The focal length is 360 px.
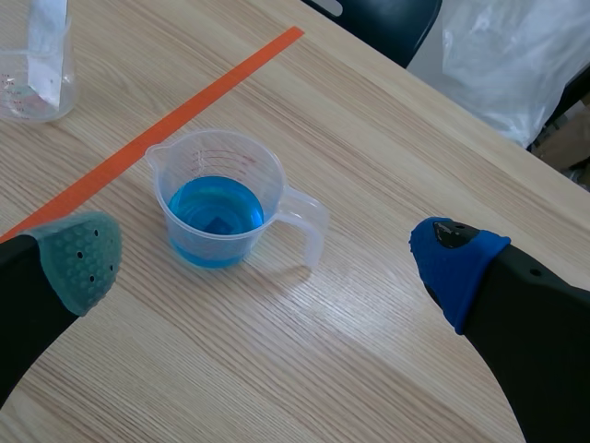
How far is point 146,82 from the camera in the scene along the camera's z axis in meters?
0.383

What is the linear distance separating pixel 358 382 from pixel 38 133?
0.357 m

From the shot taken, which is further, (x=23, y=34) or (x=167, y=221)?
(x=23, y=34)

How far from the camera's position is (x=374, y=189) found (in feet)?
1.326

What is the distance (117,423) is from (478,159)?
488 millimetres

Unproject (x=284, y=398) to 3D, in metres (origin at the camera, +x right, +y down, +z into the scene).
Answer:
(-0.013, 0.138, 0.278)

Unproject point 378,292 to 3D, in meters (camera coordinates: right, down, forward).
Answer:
(0.074, 0.069, 0.345)

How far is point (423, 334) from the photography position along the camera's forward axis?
1.109 ft

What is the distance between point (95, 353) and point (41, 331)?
204 mm

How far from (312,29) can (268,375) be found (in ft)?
1.504

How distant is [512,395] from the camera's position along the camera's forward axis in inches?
3.17

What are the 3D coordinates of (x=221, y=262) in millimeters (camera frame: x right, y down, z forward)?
(-64, 34, 290)

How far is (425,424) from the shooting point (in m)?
0.299

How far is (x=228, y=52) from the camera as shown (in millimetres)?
441

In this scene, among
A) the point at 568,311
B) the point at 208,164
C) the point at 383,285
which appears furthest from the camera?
the point at 383,285

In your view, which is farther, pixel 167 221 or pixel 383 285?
pixel 383 285

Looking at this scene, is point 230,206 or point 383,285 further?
point 383,285

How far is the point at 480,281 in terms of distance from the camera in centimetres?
8.9

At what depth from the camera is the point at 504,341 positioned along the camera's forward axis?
82mm

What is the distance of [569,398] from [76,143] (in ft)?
1.247

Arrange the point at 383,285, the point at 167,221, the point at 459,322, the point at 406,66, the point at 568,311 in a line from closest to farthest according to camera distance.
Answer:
the point at 568,311 → the point at 459,322 → the point at 167,221 → the point at 383,285 → the point at 406,66

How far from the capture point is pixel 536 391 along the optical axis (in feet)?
0.241

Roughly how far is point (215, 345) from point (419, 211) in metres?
0.261
